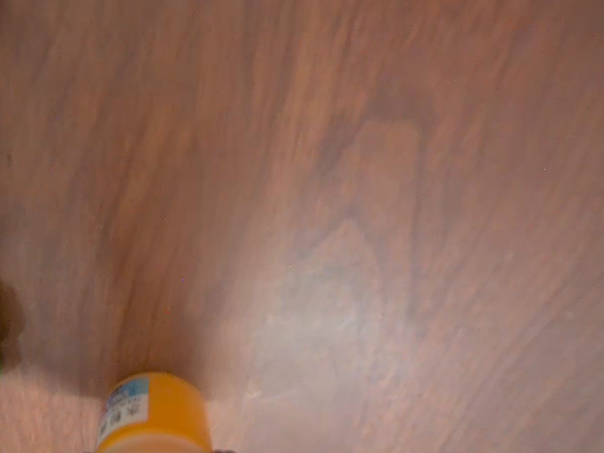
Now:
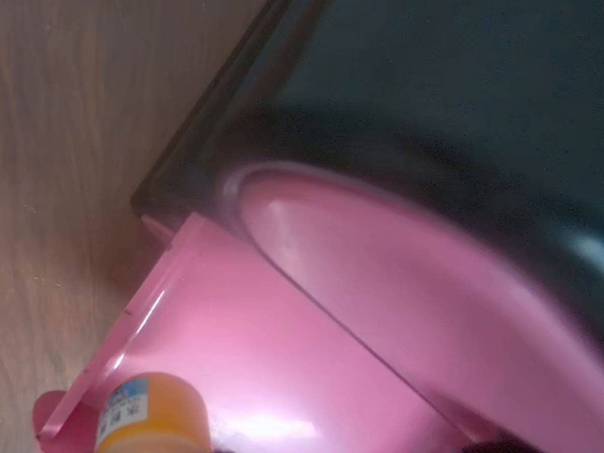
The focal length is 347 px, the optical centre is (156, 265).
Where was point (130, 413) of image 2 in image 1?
moved
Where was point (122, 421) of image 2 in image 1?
moved
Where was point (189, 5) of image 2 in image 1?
out of view
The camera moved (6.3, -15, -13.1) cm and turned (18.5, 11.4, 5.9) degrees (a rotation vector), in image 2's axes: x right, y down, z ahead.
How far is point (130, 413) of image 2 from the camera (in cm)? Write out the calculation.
In image 1: it moved, so can't triangulate
Depth ≈ 8.5 cm
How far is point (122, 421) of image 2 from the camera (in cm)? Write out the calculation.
In image 1: it moved, so can't triangulate
Depth ≈ 8.4 cm
